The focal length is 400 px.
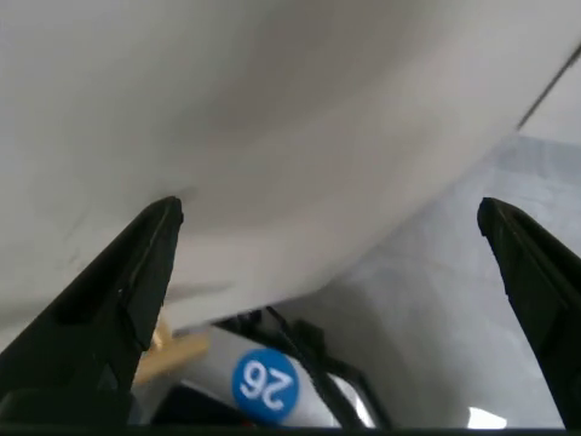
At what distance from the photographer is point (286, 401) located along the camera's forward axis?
1.737 feet

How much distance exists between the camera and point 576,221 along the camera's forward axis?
0.662 metres

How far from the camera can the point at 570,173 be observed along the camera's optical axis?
2.197ft

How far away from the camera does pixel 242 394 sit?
549mm

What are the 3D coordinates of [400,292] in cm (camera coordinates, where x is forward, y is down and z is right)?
(74.2, 13.9, 20.6)

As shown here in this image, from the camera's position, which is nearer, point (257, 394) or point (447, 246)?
point (257, 394)

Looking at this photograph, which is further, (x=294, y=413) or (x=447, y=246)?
(x=447, y=246)

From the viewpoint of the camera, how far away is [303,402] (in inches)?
20.60

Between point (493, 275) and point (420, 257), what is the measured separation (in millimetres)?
128

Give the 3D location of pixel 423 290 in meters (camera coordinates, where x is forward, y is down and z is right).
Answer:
(0.729, 0.133, 0.245)

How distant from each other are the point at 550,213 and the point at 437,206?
0.187 meters

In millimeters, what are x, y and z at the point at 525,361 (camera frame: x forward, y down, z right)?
(668, 246, 403)

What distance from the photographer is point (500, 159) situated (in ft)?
2.319

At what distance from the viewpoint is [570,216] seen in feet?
2.186

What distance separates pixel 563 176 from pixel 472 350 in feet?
1.125

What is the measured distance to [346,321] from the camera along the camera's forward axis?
0.769 m

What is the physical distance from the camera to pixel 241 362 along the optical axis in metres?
0.556

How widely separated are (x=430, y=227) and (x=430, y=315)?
0.532ft

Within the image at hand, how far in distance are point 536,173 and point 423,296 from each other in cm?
29.5

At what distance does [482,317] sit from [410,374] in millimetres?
165
